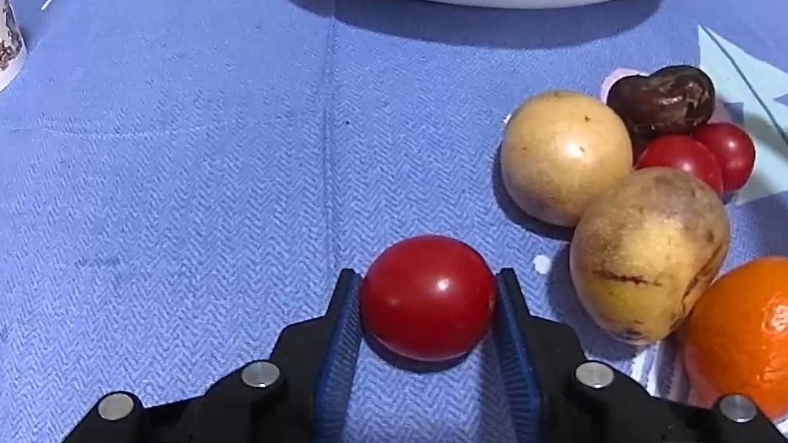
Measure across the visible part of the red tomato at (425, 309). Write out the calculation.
Physical size: about 3.0 cm
Edge pixels: (421, 360), (433, 235)
Apparent size = sqrt((433 - 421)^2 + (360 - 235)^2) = 126 px
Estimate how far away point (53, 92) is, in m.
0.177
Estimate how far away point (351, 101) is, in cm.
17.8
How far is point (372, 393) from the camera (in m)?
0.113
